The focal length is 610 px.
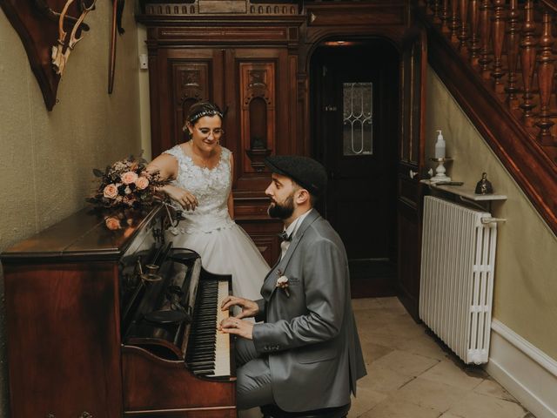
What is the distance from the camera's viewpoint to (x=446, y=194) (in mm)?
4824

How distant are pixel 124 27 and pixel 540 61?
282 centimetres

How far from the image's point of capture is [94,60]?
336cm

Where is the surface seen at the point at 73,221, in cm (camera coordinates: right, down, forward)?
(-84, 5, 249)

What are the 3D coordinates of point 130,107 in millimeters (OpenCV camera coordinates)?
(-1133, -779, 4699)

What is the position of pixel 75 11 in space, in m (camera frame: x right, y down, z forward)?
(-0.93, -0.90, 2.79)

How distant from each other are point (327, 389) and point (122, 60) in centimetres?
301

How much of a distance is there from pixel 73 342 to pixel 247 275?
1783 mm

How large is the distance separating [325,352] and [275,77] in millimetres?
3479

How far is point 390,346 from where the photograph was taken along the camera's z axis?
15.3 ft

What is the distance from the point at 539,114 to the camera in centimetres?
357

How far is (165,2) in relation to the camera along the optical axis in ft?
16.8

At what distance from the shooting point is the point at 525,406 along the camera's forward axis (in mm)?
3572

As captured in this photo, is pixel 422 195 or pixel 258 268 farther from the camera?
pixel 422 195

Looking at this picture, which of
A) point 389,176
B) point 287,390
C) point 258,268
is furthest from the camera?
point 389,176

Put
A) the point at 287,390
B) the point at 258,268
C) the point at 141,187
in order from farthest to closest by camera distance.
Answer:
1. the point at 258,268
2. the point at 141,187
3. the point at 287,390

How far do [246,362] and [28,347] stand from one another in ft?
3.07

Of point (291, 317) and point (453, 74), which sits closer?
point (291, 317)

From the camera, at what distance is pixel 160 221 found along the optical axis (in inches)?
121

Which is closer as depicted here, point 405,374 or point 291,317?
point 291,317

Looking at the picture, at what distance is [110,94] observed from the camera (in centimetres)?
381

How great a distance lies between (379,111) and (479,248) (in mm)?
3280

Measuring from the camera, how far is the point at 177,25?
5.14 metres
